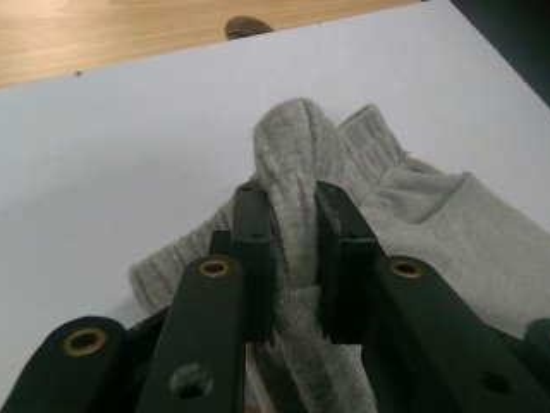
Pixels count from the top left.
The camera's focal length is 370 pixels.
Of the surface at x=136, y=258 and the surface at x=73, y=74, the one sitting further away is the surface at x=73, y=74.
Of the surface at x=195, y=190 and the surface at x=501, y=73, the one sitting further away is the surface at x=501, y=73.
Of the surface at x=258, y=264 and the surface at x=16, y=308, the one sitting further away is the surface at x=16, y=308.
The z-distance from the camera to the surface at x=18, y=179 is 17.4 centimetres.
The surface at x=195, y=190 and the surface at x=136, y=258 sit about 5.0 centimetres from each other.
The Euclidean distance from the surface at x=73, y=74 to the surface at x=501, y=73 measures 39.0 centimetres.
